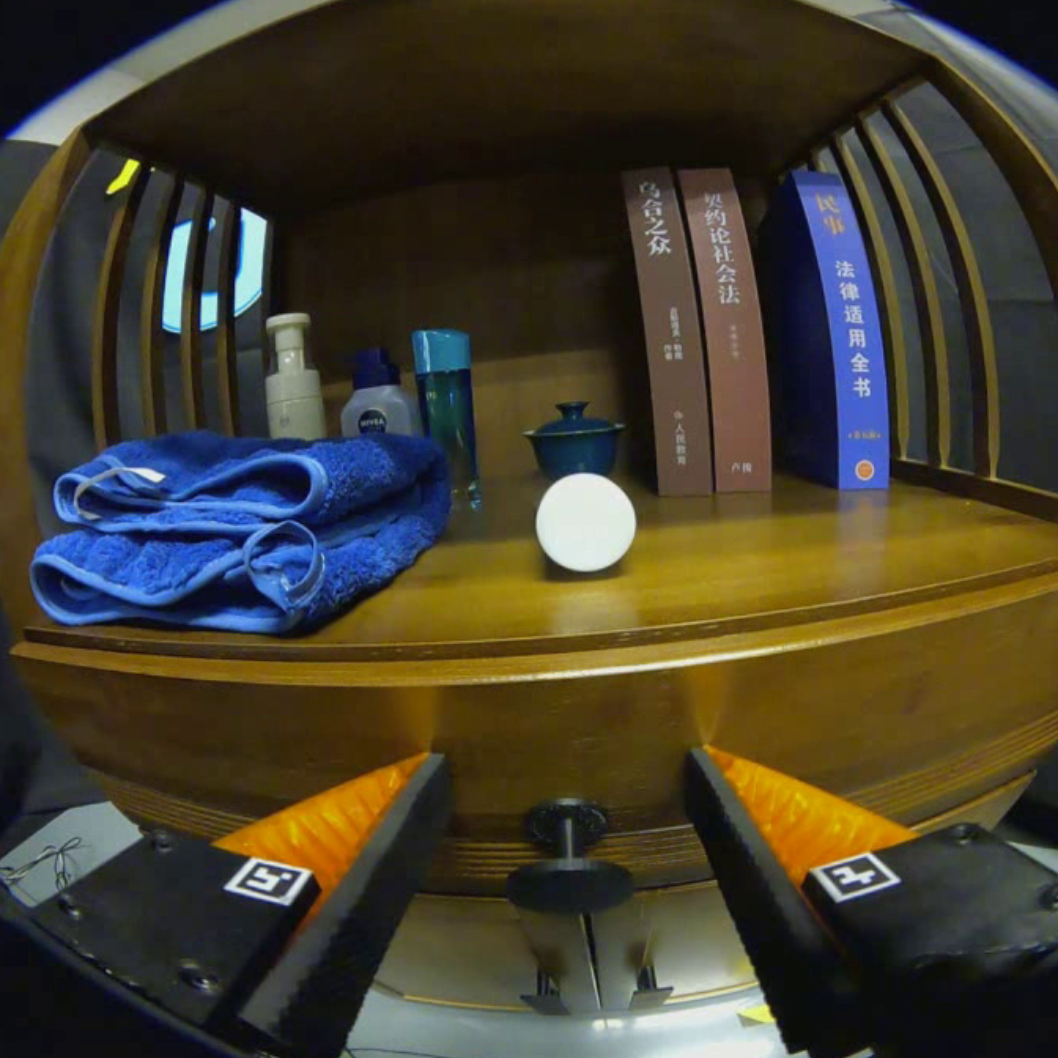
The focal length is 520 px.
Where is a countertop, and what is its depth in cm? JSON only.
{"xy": [810, 565], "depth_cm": 17.7}
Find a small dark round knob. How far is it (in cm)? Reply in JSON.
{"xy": [567, 828], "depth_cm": 12.4}
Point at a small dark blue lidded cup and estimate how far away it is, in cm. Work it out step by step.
Position in the image: (573, 440)
Endpoints: (531, 444), (619, 436)
Span in the image = √((619 - 531)² + (444 - 436)²) = 88 px
Physical span ≈ 6.3 cm
Distance = focal length × physical span / span in the image = 520 × 6.3 / 88 = 37.2 cm
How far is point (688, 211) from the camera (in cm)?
27.3
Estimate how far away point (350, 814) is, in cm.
9.5
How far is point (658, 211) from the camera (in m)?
0.272
